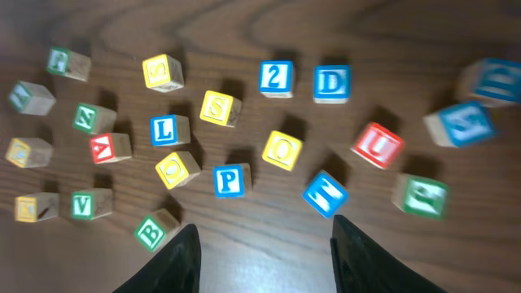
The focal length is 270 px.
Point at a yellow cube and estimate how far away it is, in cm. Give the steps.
Position in the image: (282, 147)
Endpoints: (267, 144), (297, 156)
Size in the image = √((297 - 267)² + (156 - 144)²) = 32 px
True size ≈ 3.0 cm
Depth = focal length · true size / size in the image = 270 · 3.0 / 32 = 25.3 cm
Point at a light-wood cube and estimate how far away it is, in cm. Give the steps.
Position in the image: (29, 150)
Endpoints: (29, 137), (29, 167)
Size in the image = 167 - 137 = 30 px
True size ≈ 3.7 cm
Depth = focal length · true size / size in the image = 270 · 3.7 / 30 = 33.3 cm
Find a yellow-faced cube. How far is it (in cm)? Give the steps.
Position in the image: (161, 66)
Endpoints: (144, 77), (182, 69)
Size in the image = √((182 - 144)² + (77 - 69)²) = 39 px
True size ≈ 4.1 cm
Depth = focal length · true size / size in the image = 270 · 4.1 / 39 = 28.4 cm
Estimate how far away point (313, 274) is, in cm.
26.8
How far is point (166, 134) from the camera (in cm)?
27.5
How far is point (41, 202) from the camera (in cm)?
32.5
